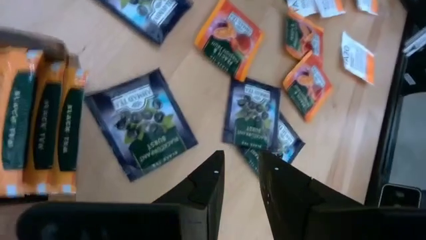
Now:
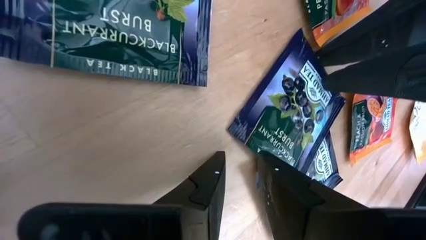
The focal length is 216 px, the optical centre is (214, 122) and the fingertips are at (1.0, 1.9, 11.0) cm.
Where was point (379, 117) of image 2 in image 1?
[312, 82]
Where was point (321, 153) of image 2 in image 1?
[280, 129]
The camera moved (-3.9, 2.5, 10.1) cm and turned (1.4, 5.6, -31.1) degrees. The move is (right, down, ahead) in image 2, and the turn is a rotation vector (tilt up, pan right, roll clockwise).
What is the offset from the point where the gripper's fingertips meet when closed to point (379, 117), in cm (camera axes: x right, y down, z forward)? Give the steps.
In image 1: (312, 82)
Lens distortion: small
With the camera's turn undone = (312, 82) rotated by (-1.4, -5.6, 31.1) degrees = (293, 137)
Parallax in x = 293 - 379 = -86 px
Pixels from centre = 293 - 214 = 79 px
Depth = (focal length × move right - pixels from centre × move ahead) / parallax = (216 × (-3.9) - 79 × 10.1) / (-86) = (-842.4 - 797.9) / (-86) = -1640.3 / (-86) = 19.1 cm
Right of the camera ≈ 14.8 cm
Down from the camera ≈ -0.4 cm
From the fingertips = (right, down, depth) - fingertips = (14.8, -0.4, 19.1) - (1.0, 1.9, 11.0) = (13.8, -2.3, 8.1) cm
Between the fingers? no
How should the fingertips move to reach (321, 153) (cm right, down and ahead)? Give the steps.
In image 1: (280, 129)
Lens distortion: small
With the camera's turn undone = (280, 129) rotated by (-1.4, -5.6, 31.1) degrees = (245, 161)
Parallax in x = 245 - 321 = -76 px
Pixels from centre = 245 - 214 = 31 px
Depth = (focal length × move right - pixels from centre × move ahead) / parallax = (216 × (-3.9) - 31 × 10.1) / (-76) = (-842.4 - 313.1) / (-76) = -1155.5 / (-76) = 15.2 cm
Right of the camera = (x - centre x) × depth / focal length = (321 - 214) × 15.2 / 216 = 7.5 cm
Down from the camera = (y - centre y) × depth / focal length = (153 - 122) × 15.2 / 216 = 2.2 cm
From the fingertips = (right, down, depth) - fingertips = (7.5, 2.2, 15.2) - (1.0, 1.9, 11.0) = (6.5, 0.3, 4.2) cm
Between the fingers? no
